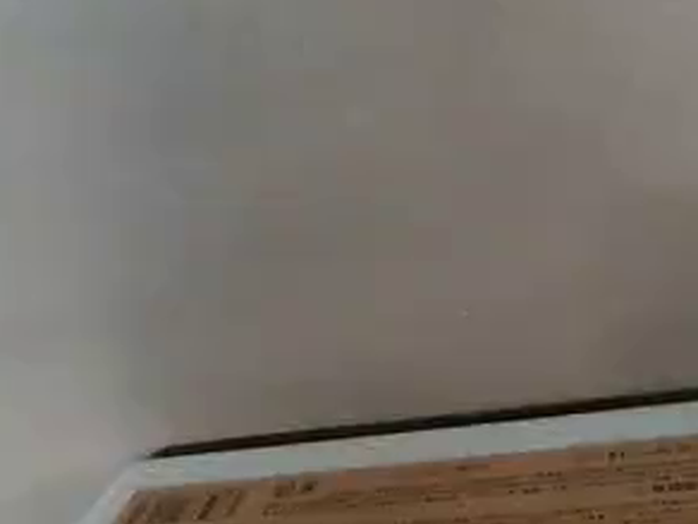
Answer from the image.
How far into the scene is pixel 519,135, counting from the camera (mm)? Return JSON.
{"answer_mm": 200}
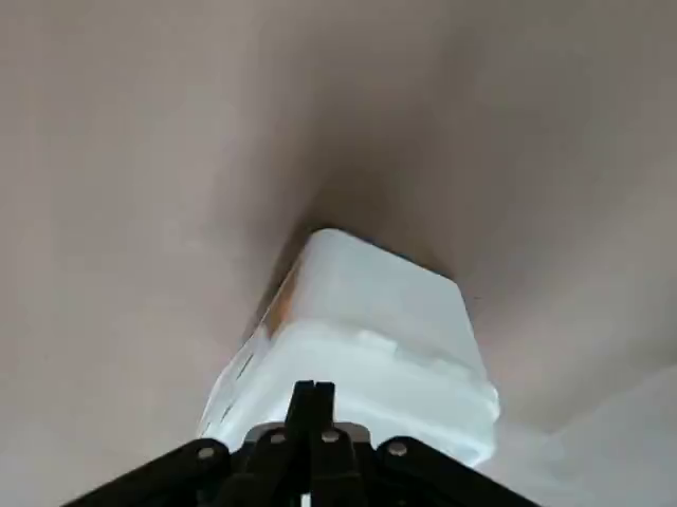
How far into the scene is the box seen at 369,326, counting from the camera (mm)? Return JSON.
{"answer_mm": 240}
